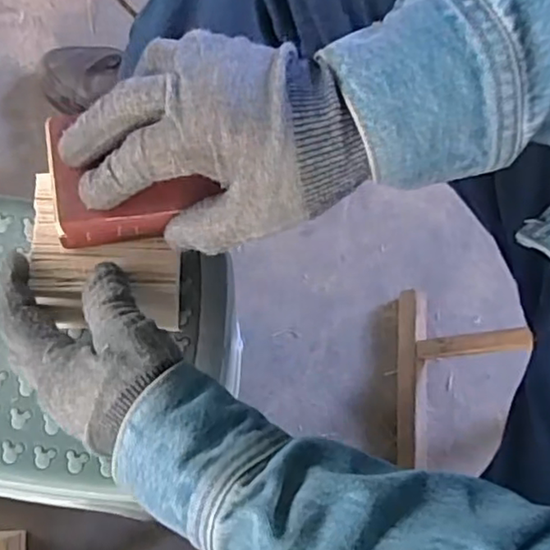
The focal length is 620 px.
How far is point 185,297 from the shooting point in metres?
0.467

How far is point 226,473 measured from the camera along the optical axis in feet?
0.926

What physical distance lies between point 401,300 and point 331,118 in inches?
20.33

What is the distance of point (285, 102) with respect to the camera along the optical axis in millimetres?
310

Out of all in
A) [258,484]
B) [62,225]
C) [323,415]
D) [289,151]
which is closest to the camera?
[258,484]

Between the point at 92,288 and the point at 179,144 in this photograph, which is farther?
the point at 92,288

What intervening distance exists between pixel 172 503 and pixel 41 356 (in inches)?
4.29

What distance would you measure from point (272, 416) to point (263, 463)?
457 mm

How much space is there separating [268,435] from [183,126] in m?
0.160

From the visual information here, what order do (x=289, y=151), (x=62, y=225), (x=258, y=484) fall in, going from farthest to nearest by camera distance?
(x=62, y=225) > (x=289, y=151) > (x=258, y=484)

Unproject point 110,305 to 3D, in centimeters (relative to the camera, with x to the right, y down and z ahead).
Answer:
(-9.2, 1.7, 33.1)

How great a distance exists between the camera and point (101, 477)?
0.415m

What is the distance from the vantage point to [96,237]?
1.189 ft

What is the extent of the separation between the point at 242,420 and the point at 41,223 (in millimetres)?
179

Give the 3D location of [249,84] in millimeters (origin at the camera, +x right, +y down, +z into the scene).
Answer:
(-15, -89, 311)

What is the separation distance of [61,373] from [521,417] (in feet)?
0.949

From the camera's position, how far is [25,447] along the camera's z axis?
0.414 metres

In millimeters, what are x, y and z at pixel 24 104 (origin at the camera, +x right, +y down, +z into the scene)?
(-346, -231, 833)

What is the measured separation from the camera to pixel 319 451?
313 mm

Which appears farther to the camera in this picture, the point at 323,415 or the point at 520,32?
the point at 323,415

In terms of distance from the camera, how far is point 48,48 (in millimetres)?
851

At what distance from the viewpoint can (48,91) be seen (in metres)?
0.809
